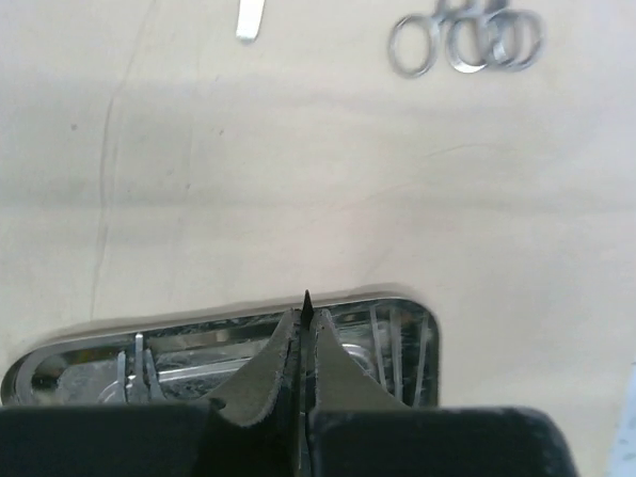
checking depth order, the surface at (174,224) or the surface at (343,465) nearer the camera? surface at (343,465)
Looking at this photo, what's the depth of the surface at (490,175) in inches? 9.3
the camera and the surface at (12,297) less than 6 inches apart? No.
